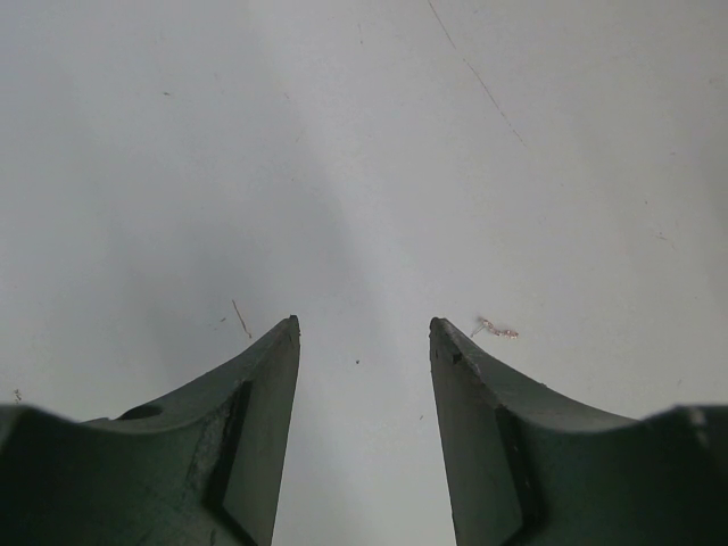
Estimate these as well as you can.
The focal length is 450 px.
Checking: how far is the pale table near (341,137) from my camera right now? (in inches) 10.8 inches
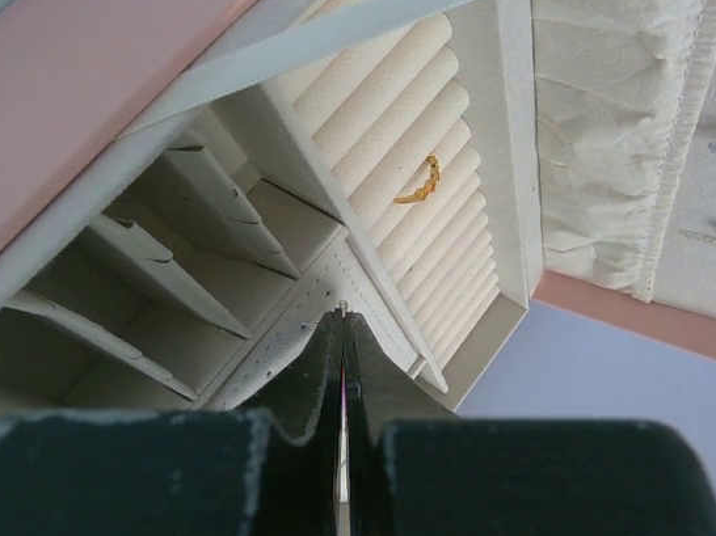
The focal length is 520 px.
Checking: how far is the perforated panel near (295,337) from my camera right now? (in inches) 5.8 inches
